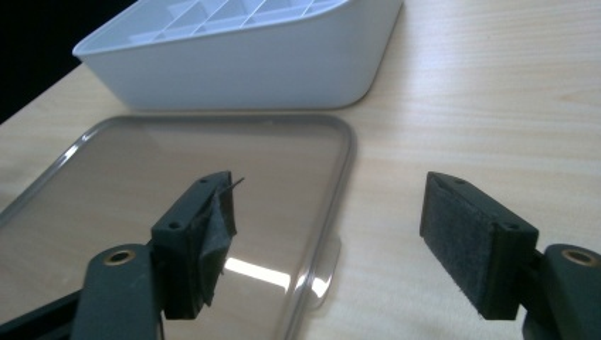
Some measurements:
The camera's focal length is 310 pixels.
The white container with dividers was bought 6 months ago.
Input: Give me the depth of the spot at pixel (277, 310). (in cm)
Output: 16.1 centimeters
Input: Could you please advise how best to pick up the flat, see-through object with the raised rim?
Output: Gently, by its edge
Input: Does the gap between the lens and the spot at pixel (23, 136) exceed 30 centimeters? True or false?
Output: true
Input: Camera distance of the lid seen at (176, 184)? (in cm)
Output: 24.8 centimeters
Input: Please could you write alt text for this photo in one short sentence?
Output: Two dark gripper fingers reach over a pale wooden surface with a see-through lid-like object and a white divided container.
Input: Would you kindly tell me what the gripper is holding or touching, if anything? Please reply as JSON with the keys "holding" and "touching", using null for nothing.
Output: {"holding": null, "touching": null}
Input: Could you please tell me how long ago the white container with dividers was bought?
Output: 6 months ago
